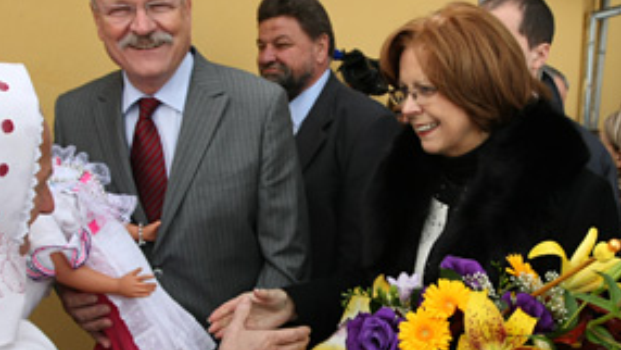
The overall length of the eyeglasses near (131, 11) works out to 12.5 cm.
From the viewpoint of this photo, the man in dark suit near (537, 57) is 154.9 cm away.
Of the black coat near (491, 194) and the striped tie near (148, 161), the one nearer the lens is the black coat.
